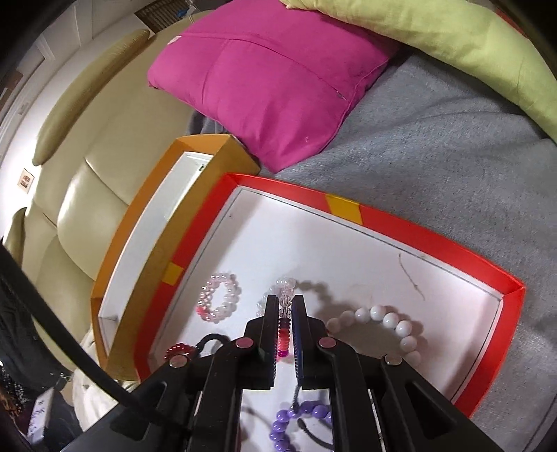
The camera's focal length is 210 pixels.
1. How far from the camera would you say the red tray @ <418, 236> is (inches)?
3.9 in.
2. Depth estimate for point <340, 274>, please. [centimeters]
13.4 cm.
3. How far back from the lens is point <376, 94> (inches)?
7.2 in.
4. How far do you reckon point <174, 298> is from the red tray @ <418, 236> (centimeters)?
23.8 cm.
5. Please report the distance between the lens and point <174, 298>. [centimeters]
21.7 cm.
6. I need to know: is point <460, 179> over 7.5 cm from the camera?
Yes.
